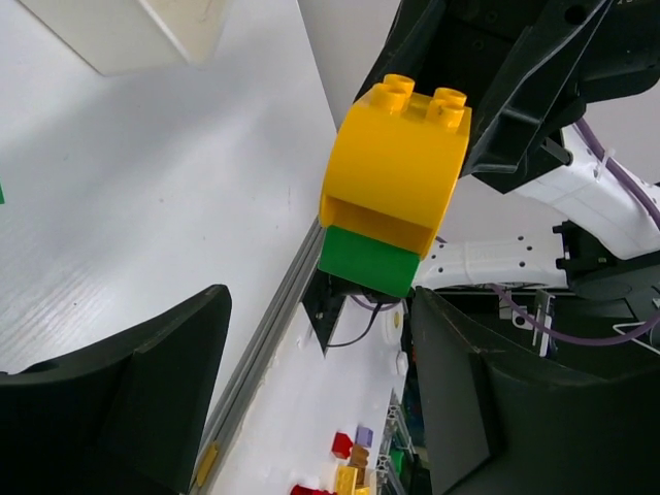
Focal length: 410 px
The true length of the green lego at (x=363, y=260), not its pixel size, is 0.03 meters.
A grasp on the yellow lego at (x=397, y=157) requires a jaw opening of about 0.03 meters.
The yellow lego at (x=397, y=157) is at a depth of 0.10 meters.
